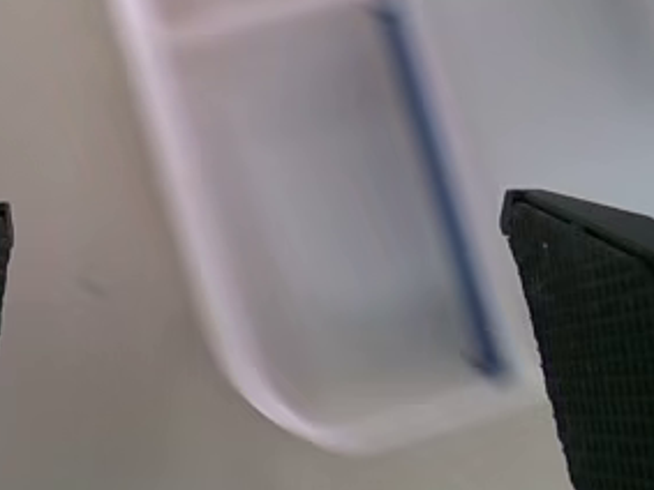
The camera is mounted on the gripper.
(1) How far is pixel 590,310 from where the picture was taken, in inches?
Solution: Roughly 3.5 in.
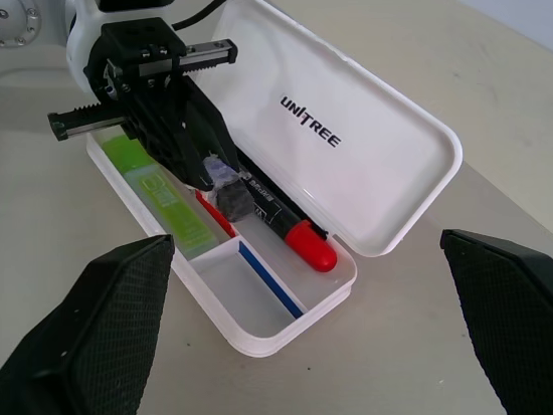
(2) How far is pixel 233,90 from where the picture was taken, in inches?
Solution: Roughly 11.2 in.
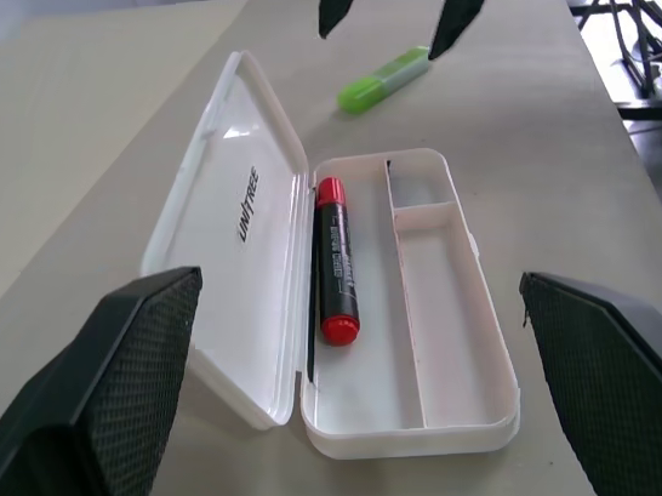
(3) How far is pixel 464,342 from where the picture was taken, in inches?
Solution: Roughly 7.9 in.
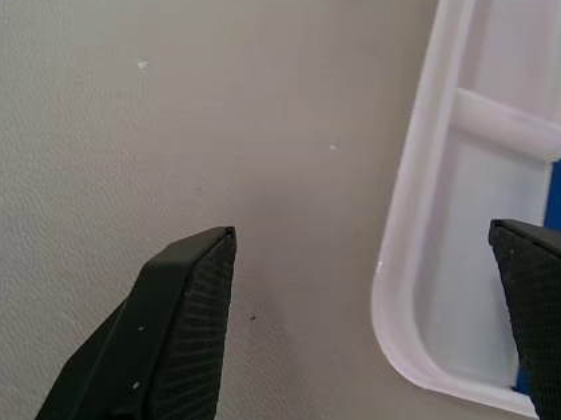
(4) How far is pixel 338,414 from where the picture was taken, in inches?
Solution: Roughly 4.3 in.
